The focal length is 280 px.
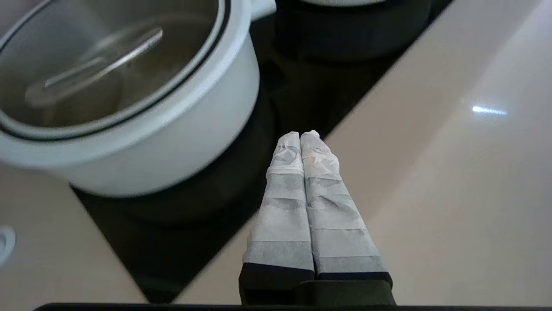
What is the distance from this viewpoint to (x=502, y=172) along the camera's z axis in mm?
308

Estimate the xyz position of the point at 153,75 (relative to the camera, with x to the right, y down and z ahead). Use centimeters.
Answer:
(-19.2, -13.1, 43.7)

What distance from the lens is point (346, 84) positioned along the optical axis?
39.7 centimetres

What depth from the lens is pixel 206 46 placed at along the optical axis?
0.283 meters

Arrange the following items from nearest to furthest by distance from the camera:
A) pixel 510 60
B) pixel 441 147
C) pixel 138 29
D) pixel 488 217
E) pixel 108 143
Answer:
pixel 108 143
pixel 488 217
pixel 441 147
pixel 510 60
pixel 138 29

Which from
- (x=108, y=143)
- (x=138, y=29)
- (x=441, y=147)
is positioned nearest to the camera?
(x=108, y=143)

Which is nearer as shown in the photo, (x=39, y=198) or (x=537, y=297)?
(x=537, y=297)

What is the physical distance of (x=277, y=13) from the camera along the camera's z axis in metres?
0.493

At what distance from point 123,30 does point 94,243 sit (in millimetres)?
343

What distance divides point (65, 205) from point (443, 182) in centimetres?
46.7

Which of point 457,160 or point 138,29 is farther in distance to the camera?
point 138,29

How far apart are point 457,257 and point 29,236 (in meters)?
0.493

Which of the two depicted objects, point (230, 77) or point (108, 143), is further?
point (230, 77)

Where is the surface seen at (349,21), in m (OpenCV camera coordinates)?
(0.122, -0.229, 0.460)

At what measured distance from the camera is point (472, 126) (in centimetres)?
34.0

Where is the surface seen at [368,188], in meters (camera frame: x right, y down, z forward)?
(0.107, 0.033, 0.320)

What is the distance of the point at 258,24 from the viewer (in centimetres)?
48.8

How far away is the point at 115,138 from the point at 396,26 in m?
0.432

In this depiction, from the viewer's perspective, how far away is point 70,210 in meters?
0.357

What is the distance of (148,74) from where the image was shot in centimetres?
44.1

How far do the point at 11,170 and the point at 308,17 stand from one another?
1.695 ft

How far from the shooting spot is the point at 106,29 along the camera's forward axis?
45.3 cm

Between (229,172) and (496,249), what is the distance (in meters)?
0.296
